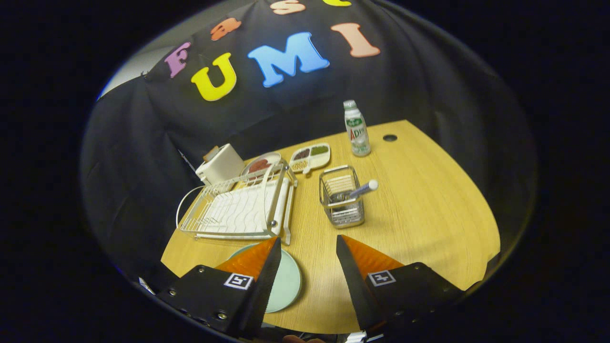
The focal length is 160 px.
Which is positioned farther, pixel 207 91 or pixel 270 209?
pixel 207 91

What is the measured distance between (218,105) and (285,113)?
0.396 metres

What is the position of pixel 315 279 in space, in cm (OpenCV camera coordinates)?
(1.0, 20.2, 21.5)

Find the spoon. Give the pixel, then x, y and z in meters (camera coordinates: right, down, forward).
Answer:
(362, 188), at (0.072, 0.017, 0.199)

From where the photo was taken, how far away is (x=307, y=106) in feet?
2.249

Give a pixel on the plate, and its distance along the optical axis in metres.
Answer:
(286, 281), 0.221 metres

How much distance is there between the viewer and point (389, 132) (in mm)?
556

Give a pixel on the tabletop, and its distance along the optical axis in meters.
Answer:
(419, 214), 0.244 meters

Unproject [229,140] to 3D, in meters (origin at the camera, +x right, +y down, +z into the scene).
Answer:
(-0.468, -0.253, 0.816)

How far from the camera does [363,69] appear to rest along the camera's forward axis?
0.523 meters

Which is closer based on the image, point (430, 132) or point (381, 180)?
point (381, 180)

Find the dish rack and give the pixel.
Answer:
(238, 209)

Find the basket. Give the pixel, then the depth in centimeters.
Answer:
(341, 202), 25.8 centimeters

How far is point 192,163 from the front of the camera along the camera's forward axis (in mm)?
918

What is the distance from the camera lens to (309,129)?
0.768m

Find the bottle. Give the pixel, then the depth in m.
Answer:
[357,128], 0.409 m

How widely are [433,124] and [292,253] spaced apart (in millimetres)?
976

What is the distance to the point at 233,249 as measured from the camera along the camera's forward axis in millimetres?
333

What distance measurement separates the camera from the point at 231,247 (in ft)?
1.117

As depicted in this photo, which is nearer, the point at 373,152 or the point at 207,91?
the point at 373,152

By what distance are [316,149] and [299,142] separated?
26.5cm

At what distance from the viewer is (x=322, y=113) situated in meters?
0.706

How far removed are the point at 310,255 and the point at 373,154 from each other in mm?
392
